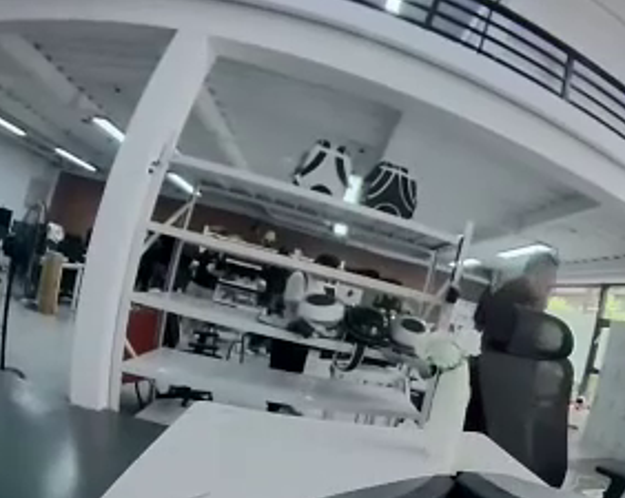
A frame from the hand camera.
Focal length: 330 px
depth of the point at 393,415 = 1.95 meters
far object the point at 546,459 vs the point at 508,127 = the point at 508,127
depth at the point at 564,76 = 2.19 meters
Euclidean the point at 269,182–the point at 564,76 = 2.51 meters
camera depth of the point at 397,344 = 1.96 meters
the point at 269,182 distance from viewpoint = 2.09 meters
